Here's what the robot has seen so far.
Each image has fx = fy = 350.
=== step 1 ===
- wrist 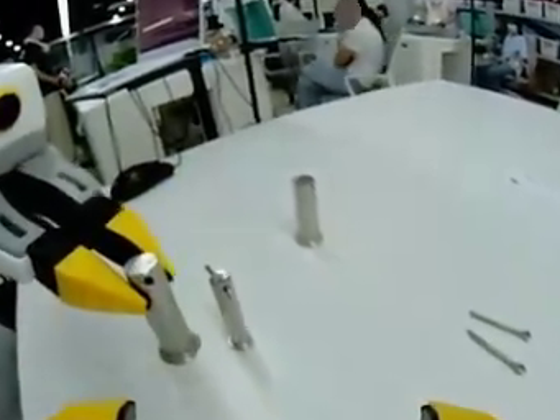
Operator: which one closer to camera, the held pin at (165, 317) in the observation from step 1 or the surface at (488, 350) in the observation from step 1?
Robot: The held pin at (165, 317) in the observation from step 1
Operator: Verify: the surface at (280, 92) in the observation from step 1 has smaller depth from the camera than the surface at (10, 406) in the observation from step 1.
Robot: No
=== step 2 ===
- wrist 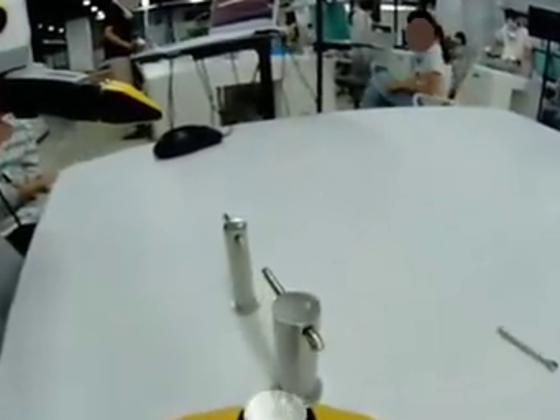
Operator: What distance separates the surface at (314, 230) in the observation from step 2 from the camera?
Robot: 305 millimeters
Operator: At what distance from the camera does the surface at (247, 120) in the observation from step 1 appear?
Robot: 2199 millimeters
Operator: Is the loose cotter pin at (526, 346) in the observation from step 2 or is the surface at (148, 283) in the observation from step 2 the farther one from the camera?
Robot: The surface at (148, 283) in the observation from step 2
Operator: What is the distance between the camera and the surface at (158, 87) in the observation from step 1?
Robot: 1870 millimeters
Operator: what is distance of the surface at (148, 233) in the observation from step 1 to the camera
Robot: 180 millimeters
